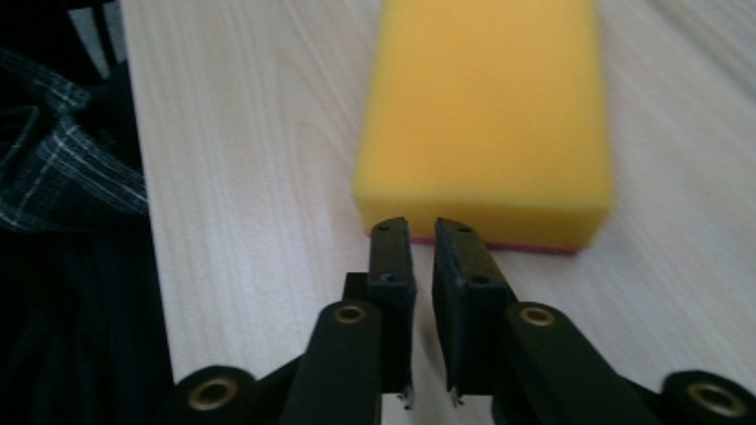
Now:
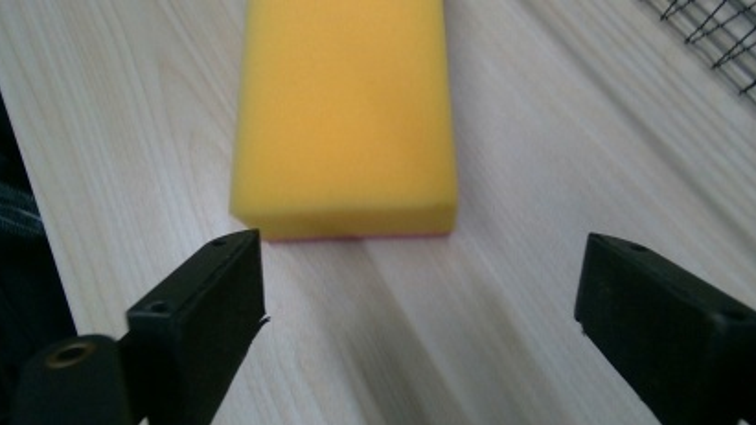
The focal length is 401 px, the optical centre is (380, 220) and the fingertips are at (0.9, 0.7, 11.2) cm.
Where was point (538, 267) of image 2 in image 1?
[690, 304]
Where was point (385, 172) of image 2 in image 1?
[527, 167]
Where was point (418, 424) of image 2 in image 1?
out of view
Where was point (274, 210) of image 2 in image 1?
[399, 196]
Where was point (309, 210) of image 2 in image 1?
[437, 201]
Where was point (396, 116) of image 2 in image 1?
[541, 111]
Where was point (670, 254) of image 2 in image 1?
out of view
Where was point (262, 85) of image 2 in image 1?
[393, 72]
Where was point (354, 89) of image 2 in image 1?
[494, 82]
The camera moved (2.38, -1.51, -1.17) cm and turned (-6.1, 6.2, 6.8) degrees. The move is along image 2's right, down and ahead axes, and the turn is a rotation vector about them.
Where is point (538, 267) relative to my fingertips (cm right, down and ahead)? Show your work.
Same point in image 1: (690, 304)
Lens distortion: small
Corrected for the turn = (690, 304) rotated by (6.1, -6.2, -6.8) degrees = (627, 224)
Shift in x = 627 − 538 = 89 px
Pixels from centre = 627 − 380 = 247 px
Depth = (focal length × move right − pixels from centre × move ahead) ÷ shift = (401 × 2.38 − 247 × (-1.17)) ÷ 89 = (954.38 − (-288.99)) ÷ 89 = 1243.37 ÷ 89 = 14.0 cm
Right of the camera = (x − centre x) × depth ÷ focal length = (538 − 380) × 14.0 ÷ 401 = 5.5 cm
Down from the camera = (y − centre y) × depth ÷ focal length = (267 − 220) × 14.0 ÷ 401 = 1.6 cm
From the fingertips = (right, down, depth) − fingertips = (5.5, 1.6, 14.0) − (0.9, 0.7, 11.2) = (4.6, 0.9, 2.8) cm
Between the fingers? no
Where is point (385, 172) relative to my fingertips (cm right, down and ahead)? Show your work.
Same point in image 1: (527, 167)
Lens distortion: small
Corrected for the turn = (527, 167) rotated by (6.1, -6.2, -6.8) degrees = (473, 111)
Shift in x = 473 − 385 = 88 px
Pixels from centre = 473 − 380 = 93 px
Depth = (focal length × move right − pixels from centre × move ahead) ÷ shift = (401 × 2.38 − 93 × (-1.17)) ÷ 88 = (954.38 − (-108.81)) ÷ 88 = 1063.19 ÷ 88 = 12.1 cm
Right of the camera = (x − centre x) × depth ÷ focal length = (385 − 380) × 12.1 ÷ 401 = 0.2 cm
Down from the camera = (y − centre y) × depth ÷ focal length = (172 − 220) × 12.1 ÷ 401 = -1.4 cm
From the fingertips = (right, down, depth) − fingertips = (0.2, -1.4, 12.1) − (0.9, 0.7, 11.2) = (-0.7, -2.1, 0.9) cm
Between the fingers? maybe
